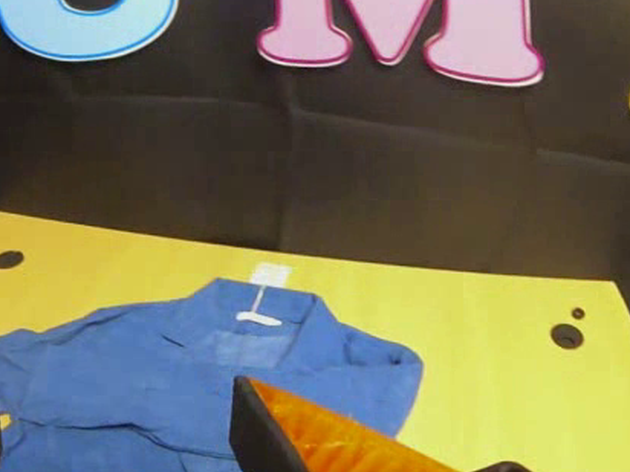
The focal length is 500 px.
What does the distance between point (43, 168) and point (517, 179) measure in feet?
2.46

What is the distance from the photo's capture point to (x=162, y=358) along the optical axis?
1.731ft

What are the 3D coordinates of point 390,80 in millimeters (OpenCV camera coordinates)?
(107, -210, 587)

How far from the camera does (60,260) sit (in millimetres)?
689

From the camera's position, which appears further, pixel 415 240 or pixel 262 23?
pixel 415 240

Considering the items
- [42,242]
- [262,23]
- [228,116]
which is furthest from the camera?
[42,242]

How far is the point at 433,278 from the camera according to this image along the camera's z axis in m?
0.74

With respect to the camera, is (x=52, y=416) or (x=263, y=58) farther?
(x=263, y=58)

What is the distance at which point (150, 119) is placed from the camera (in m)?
0.65

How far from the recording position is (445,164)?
65.4 centimetres

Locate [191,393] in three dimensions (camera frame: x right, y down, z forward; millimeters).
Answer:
(-117, 189, 484)

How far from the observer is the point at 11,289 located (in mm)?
604

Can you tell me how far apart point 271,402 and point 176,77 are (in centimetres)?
58.0

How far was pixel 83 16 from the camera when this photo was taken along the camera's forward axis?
0.55 m

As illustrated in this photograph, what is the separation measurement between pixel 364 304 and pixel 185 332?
0.25 m

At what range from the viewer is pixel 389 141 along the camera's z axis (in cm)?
64.1

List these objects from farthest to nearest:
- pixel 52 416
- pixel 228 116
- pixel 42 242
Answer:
1. pixel 42 242
2. pixel 228 116
3. pixel 52 416

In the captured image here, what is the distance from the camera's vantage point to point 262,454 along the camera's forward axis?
0.403 feet

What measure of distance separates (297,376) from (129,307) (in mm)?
247

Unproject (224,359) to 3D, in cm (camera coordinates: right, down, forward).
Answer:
(-9.5, 15.9, 53.8)

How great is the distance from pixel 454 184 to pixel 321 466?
2.011ft

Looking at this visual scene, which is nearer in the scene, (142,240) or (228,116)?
(228,116)

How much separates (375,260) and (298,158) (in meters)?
0.22
